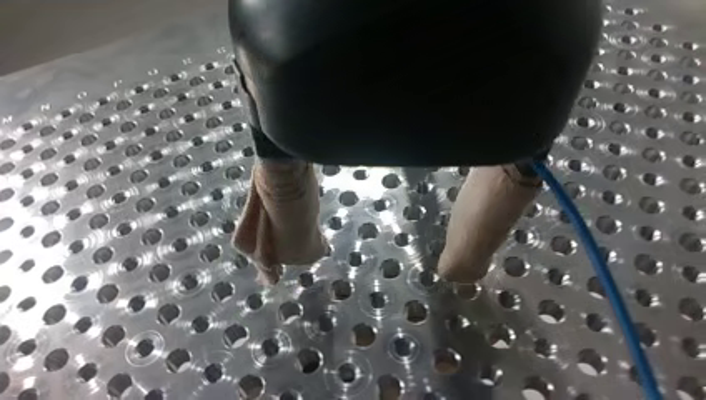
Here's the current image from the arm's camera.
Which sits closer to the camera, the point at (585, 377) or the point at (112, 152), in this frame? Pretty sure it's the point at (585, 377).
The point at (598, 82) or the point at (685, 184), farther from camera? I think the point at (598, 82).
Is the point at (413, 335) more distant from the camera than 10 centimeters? yes
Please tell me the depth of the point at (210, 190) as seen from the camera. It's roughly 22.4 centimeters from the lens.
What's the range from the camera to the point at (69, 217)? It's roughly 22.1 centimeters from the lens.
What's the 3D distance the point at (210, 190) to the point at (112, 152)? I get 6.2 centimeters.
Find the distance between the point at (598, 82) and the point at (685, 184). Looks like 6.9 centimeters.
